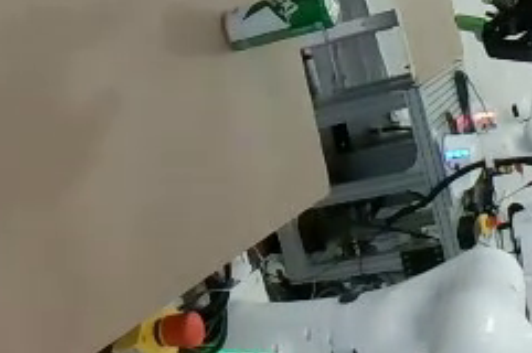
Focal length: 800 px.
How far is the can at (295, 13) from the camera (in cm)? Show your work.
Physical span ≈ 13.8 cm
Edges: (226, 31), (338, 3)
Span in pixels = √((338 - 226)² + (31 - 3)²) = 115 px
Distance from the camera = focal length · physical span / span in pixels = 800 · 13.8 / 115 = 96.0 cm
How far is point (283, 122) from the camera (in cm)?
105.2
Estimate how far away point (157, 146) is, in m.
0.746
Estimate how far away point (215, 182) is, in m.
0.844
